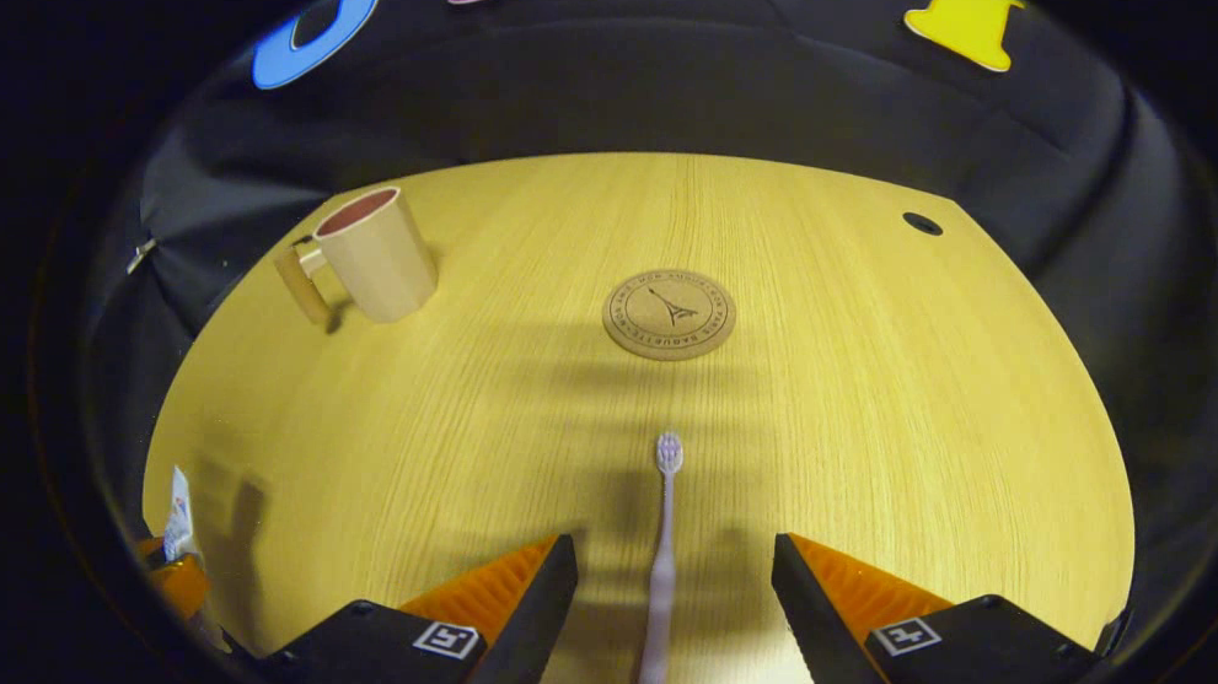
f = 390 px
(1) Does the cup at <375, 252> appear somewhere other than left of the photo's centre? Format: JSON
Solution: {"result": "no"}
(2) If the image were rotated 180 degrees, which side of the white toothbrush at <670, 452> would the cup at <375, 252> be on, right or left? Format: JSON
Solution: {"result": "right"}
